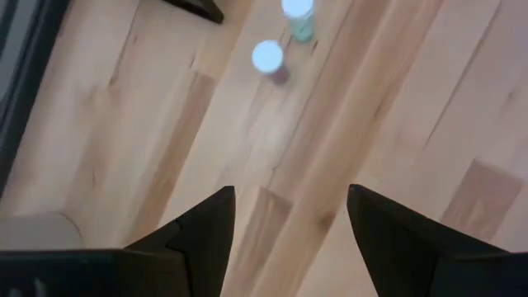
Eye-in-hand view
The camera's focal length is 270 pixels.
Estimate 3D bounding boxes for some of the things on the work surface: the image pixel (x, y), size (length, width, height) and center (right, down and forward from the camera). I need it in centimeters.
small white-capped bottle: [267, 56]; [2.6, 2.6, 6.2]; [1.0, -7.7, 25.2] cm

